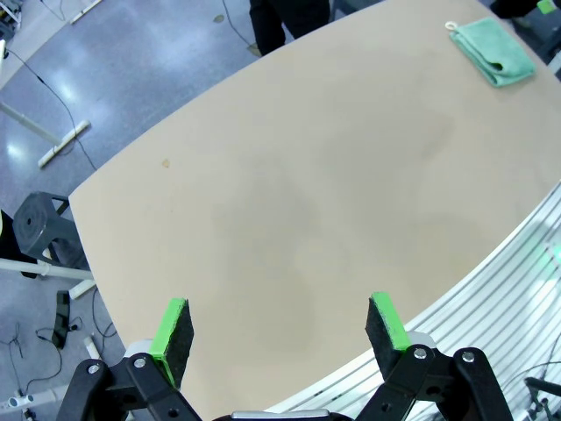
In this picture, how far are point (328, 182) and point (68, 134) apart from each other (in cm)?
193.7

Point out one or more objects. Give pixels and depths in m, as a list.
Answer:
- towel (496, 53): 0.554 m

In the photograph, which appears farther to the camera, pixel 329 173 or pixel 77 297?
pixel 77 297

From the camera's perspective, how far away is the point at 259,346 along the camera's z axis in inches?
19.86

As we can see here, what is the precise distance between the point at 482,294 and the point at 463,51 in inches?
22.08

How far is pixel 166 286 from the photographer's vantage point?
55.1cm

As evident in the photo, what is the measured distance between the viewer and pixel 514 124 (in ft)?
1.748

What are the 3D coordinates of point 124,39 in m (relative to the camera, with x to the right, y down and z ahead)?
(-1.179, -1.335, 1.951)

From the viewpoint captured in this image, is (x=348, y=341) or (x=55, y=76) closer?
(x=348, y=341)

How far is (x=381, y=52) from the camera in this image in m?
0.611

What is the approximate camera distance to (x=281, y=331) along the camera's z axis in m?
0.507

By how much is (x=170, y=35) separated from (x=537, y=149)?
219.6cm

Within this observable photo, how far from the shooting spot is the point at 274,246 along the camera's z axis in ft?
1.781

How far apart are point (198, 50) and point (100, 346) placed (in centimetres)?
185.2

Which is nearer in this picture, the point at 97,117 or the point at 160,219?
the point at 160,219

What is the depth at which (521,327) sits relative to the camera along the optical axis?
1.824ft

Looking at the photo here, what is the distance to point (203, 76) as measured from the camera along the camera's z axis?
1.730m

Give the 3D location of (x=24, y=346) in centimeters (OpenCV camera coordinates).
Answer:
(-166.8, 85.7, 146.7)
